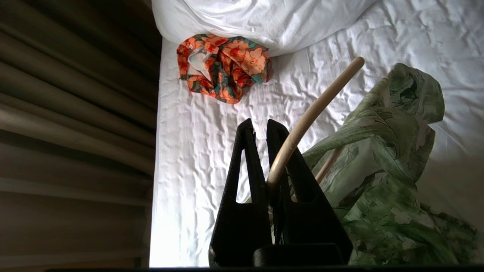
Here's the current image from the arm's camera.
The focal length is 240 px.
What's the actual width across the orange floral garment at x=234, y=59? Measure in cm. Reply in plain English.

The orange floral garment at x=234, y=59 measures 22.6 cm across.

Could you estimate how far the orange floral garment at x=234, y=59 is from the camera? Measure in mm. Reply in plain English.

The distance from the camera to the orange floral garment at x=234, y=59 is 836 mm.

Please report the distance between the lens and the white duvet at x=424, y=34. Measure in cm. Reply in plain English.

The camera sees the white duvet at x=424, y=34 at a depth of 66.5 cm.

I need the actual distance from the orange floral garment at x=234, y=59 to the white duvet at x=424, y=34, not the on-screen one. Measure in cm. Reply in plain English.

The white duvet at x=424, y=34 lies at a distance from the orange floral garment at x=234, y=59 of about 56.0 cm.

